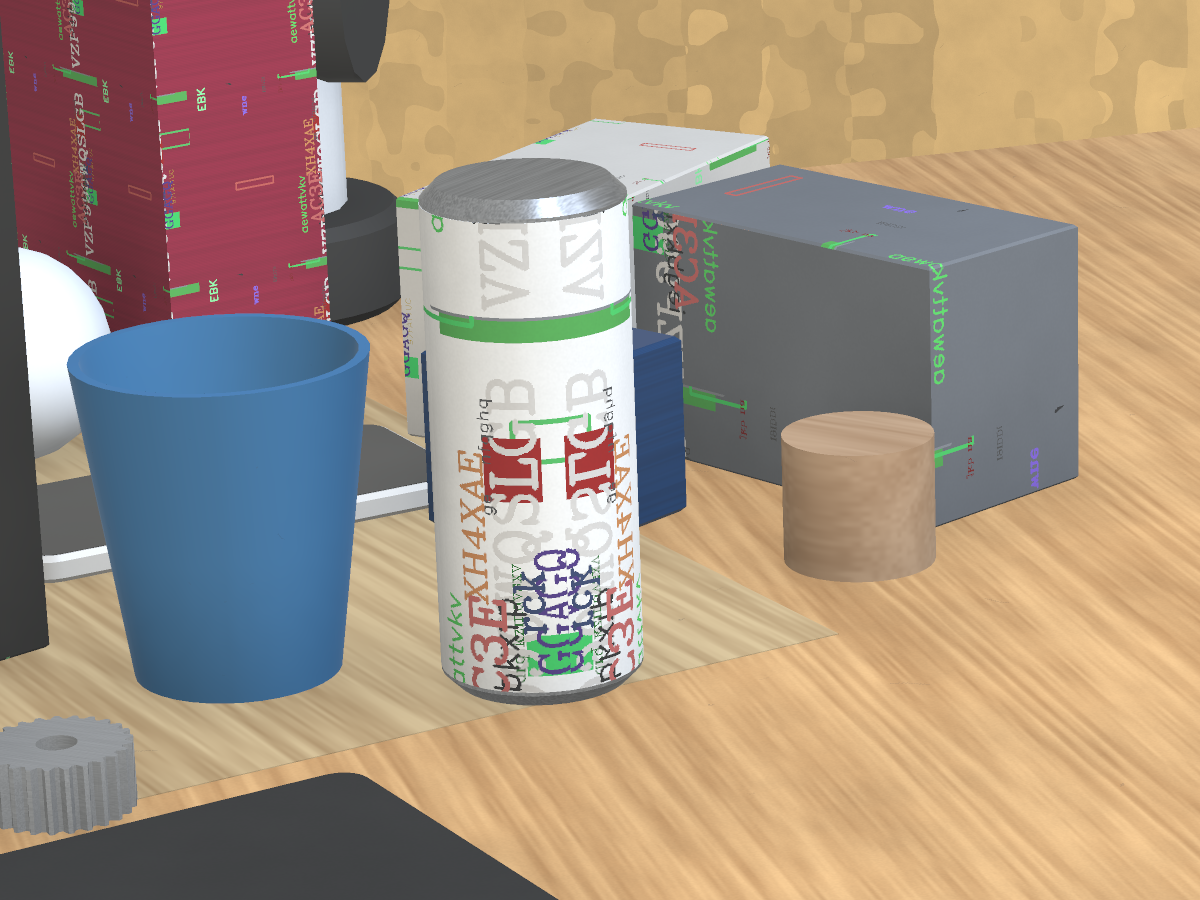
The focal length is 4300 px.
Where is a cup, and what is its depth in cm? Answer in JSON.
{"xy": [227, 496], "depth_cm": 109.4}
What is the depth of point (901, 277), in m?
1.221
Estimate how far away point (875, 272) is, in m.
1.229
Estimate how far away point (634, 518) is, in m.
1.110
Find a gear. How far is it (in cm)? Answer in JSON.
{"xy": [65, 775], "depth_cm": 103.2}
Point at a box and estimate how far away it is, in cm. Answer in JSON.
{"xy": [867, 324], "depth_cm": 123.6}
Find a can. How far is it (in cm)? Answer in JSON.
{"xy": [532, 428], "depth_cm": 108.3}
